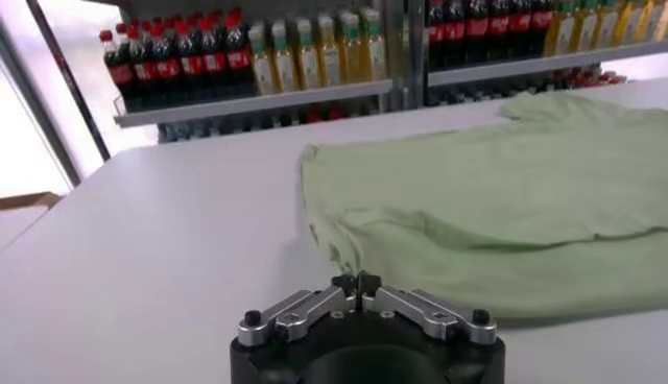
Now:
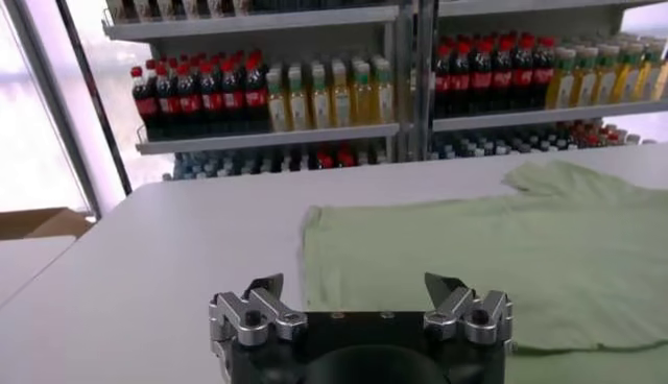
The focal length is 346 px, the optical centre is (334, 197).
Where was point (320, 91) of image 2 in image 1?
[307, 47]
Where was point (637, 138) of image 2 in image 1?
[636, 80]
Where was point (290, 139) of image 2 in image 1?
[278, 102]
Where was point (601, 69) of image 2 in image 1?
[603, 9]
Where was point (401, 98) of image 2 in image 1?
[393, 53]
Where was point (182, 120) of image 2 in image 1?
[161, 88]
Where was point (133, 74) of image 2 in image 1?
[102, 38]
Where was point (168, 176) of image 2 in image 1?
[152, 150]
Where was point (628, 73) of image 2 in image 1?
[631, 12]
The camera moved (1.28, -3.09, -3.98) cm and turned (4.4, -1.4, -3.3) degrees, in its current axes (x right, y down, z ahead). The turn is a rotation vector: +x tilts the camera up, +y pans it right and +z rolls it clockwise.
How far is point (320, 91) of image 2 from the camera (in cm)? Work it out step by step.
Match in image 1: (307, 47)
Lens distortion: small
Corrected for the turn = (307, 47) rotated by (-4.4, 1.4, 3.3) degrees = (324, 77)
Disparity in y = 77 − 91 = -14 px
Pixels from centre = 77 − 197 = -120 px
Depth = (focal length × move down − pixels from centre × move ahead) ÷ disparity = (346 × (-3.09) − (-120) × (-3.98)) ÷ (-14) = (-1069.14 − 477.6) ÷ (-14) = -1546.74 ÷ (-14) = 110.5 cm
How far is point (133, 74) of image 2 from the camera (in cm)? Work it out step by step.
Match in image 1: (102, 38)
Lens distortion: small
Corrected for the turn = (102, 38) rotated by (-4.4, 1.4, 3.3) degrees = (130, 59)
Disparity in y = 59 − 74 = -15 px
Pixels from centre = 59 − 197 = -138 px
Depth = (focal length × move down − pixels from centre × move ahead) ÷ disparity = (346 × (-3.09) − (-138) × (-3.98)) ÷ (-15) = (-1069.14 − 549.24) ÷ (-15) = -1618.38 ÷ (-15) = 107.9 cm
